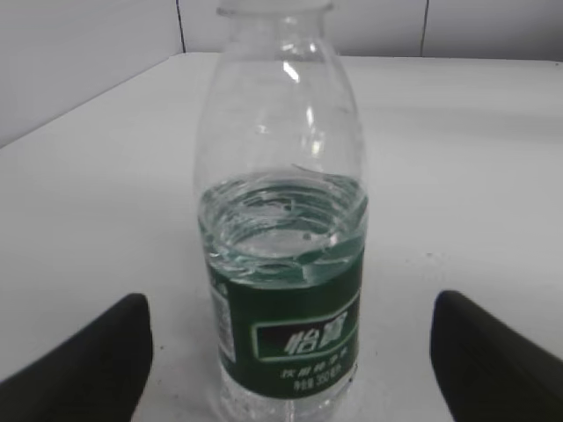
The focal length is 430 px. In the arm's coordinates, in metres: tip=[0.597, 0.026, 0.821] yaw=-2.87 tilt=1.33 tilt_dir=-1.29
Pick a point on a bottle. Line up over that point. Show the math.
Bottle: at (287, 265)
Where the gripper would land: below the picture
Error right in the picture: about -0.001 m
Error up in the picture: about 0.014 m
Picture right, in the arm's axes = (cos(yaw), sin(yaw)) = (cos(-2.87), sin(-2.87)) = (-0.963, -0.268)
Picture up, in the arm's axes = (-sin(yaw), cos(yaw)) = (0.268, -0.963)
Move = error right * picture right + error up * picture up = -0.001 * (-0.963, -0.268) + 0.014 * (0.268, -0.963) = (0.005, -0.013) m
Goal = tip + move = (0.597, 0.026) + (0.005, -0.013) = (0.602, 0.013) m
Length of the move = sqrt(0.005^2 + (-0.013)^2) = 0.014 m
Lined up to begin with (within 0.02 m)? 0.014 < 0.02, so yes
